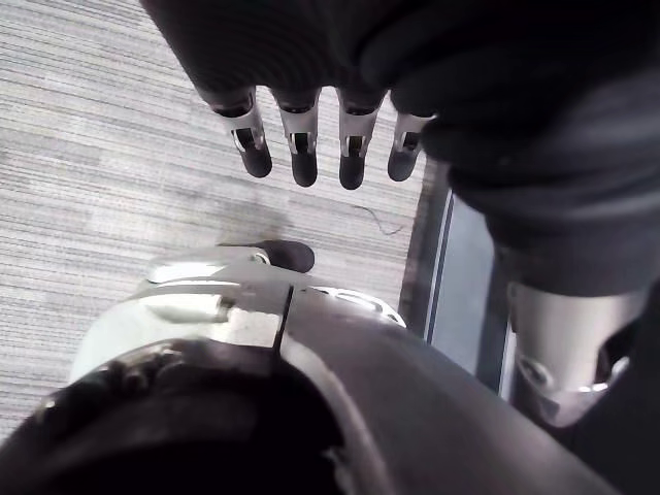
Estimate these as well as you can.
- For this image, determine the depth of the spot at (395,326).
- 11.3 cm
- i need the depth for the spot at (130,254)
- 54.0 cm
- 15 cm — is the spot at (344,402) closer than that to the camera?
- yes
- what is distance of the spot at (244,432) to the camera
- 8.8 cm
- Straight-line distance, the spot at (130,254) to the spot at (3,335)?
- 22.7 cm
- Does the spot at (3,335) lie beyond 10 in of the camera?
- yes
